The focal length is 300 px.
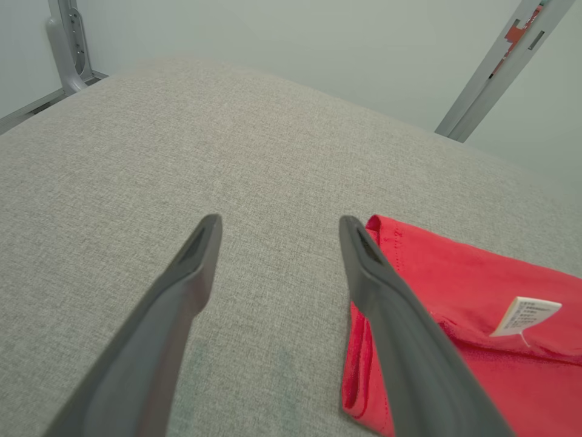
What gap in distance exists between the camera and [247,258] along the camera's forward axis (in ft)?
0.649

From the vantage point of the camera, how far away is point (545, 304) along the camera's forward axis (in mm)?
162

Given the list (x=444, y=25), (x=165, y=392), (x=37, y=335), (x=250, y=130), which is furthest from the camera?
(x=444, y=25)

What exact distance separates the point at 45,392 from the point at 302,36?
2.360 ft

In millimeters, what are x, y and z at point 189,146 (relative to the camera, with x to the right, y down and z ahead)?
(-91, -65, 257)

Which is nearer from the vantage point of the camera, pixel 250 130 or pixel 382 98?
pixel 250 130

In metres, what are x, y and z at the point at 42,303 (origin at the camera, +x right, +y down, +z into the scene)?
(-0.138, 0.047, 0.153)

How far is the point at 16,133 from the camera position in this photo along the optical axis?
24.1 cm

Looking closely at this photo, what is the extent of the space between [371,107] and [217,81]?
1.517 ft

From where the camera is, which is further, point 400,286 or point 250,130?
point 250,130

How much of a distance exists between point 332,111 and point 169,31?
59.1 cm

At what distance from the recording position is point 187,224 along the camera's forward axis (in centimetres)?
20.4

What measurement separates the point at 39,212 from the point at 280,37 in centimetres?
63.7

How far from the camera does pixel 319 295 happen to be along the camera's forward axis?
195 mm

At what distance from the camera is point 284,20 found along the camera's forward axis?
62.7 centimetres

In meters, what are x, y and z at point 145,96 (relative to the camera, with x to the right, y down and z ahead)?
(-0.157, -0.132, 0.302)

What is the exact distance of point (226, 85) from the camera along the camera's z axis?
1.168ft

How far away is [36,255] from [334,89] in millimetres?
681

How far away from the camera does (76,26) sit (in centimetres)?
72.9

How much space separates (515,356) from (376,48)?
623mm

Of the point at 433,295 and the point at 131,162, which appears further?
the point at 131,162

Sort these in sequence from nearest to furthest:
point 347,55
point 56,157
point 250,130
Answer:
point 56,157 → point 250,130 → point 347,55

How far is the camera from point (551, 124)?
25.28 inches
